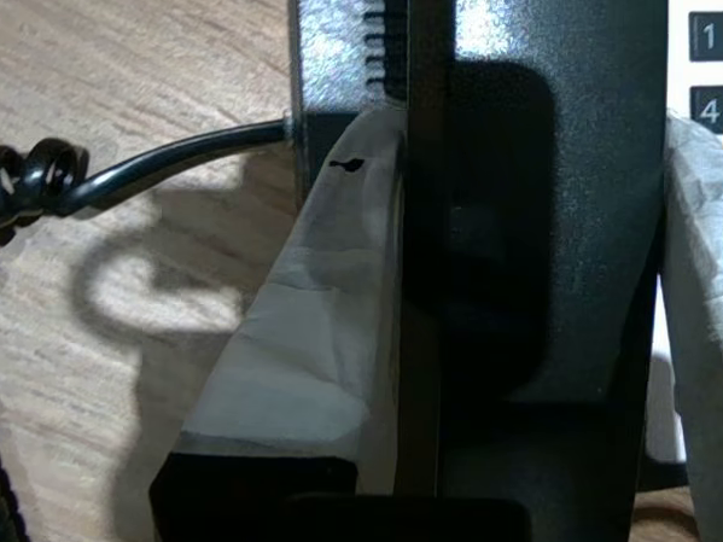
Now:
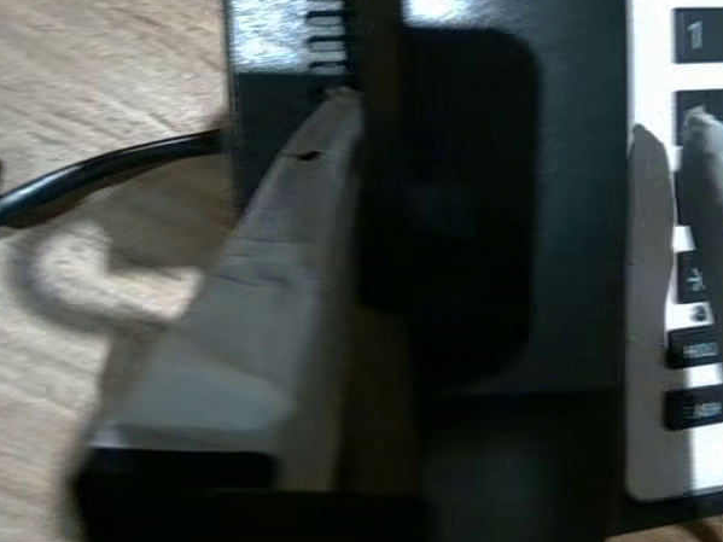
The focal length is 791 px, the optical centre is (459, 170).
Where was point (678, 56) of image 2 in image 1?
[694, 55]
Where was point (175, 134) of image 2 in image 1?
[239, 125]
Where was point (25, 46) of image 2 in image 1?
[111, 48]
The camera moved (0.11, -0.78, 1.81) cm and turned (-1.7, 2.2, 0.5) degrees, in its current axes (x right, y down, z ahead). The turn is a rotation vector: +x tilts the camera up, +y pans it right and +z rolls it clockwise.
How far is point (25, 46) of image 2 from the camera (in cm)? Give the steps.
Match in image 1: (111, 48)
Lens distortion: small
Without the rotation = (111, 48) rotated by (1.7, -2.2, -0.5) degrees = (71, 25)
Disparity in x = 71 - 25 = 46 px
Pixels from centre = 71 - 459 = -388 px
Depth = (focal length × move right - pixels from centre × move ahead) / disparity = (791 × 0.11 - (-388) × 1.81) / 46 = (87.01 - (-702.28)) / 46 = 789.29 / 46 = 17.2 cm
